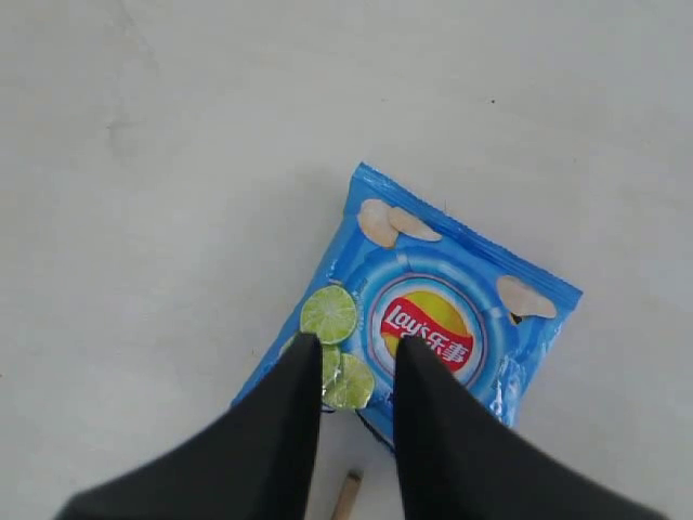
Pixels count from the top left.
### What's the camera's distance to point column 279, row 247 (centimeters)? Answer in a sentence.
Looking through the camera, point column 279, row 247 is about 27.1 centimeters away.

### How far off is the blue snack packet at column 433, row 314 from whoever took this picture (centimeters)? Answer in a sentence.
The blue snack packet at column 433, row 314 is at a depth of 24.3 centimeters.

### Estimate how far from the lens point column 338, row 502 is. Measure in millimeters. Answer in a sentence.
In camera coordinates, point column 338, row 502 has a depth of 250 millimeters.

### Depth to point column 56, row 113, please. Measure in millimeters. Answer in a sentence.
Point column 56, row 113 appears at a camera distance of 269 millimeters.

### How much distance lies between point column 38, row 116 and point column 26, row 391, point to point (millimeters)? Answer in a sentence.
Point column 38, row 116 and point column 26, row 391 are 132 millimeters apart.

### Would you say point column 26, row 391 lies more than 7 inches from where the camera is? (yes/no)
Yes

